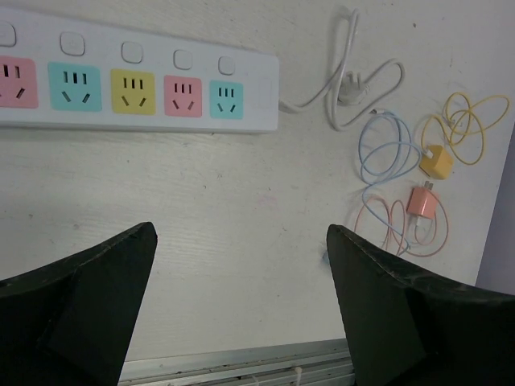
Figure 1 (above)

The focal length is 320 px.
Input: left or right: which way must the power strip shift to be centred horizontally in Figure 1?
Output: right
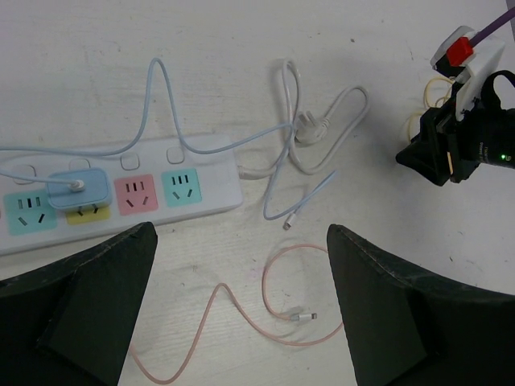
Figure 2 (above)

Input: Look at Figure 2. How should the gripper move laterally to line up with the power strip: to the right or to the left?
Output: left
